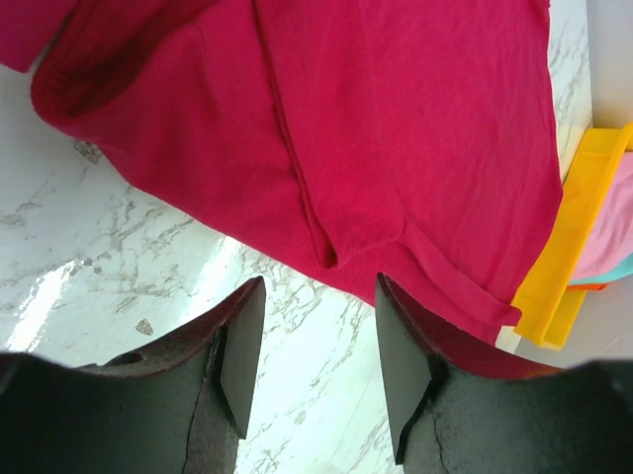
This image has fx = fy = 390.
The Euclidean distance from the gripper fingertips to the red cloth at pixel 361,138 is 4.8 inches.
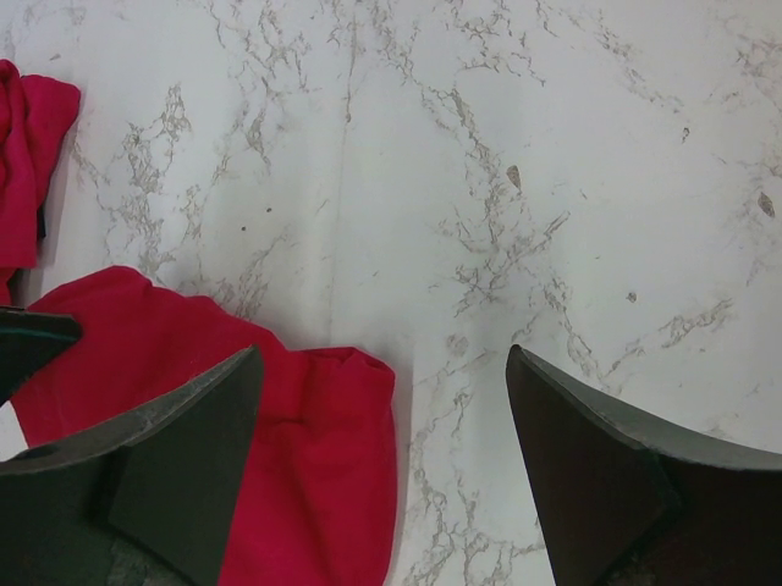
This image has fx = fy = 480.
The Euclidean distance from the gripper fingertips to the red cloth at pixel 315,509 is 5.8 inches.
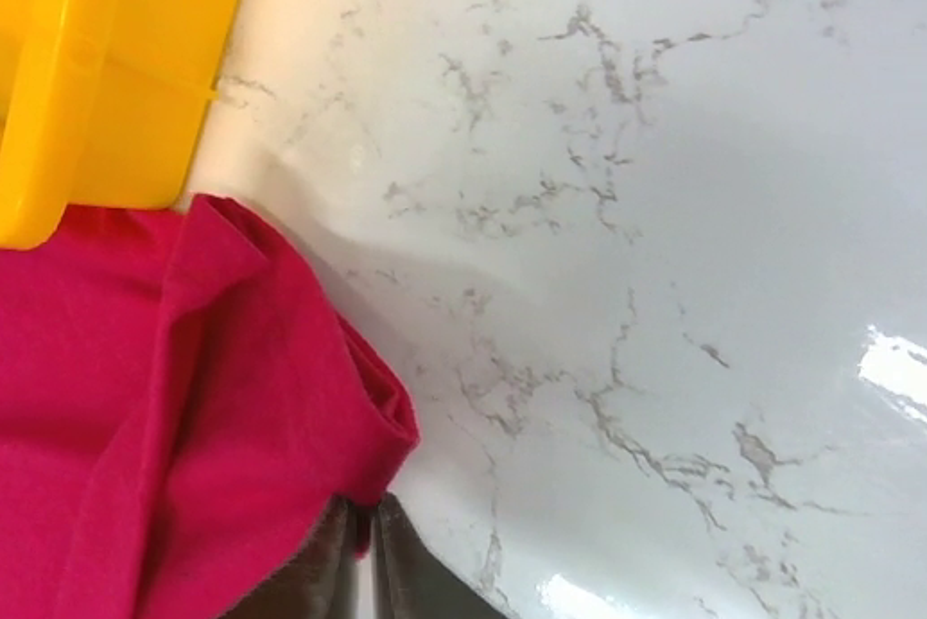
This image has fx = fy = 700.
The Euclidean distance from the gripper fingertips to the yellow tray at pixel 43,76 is 4.4 inches.
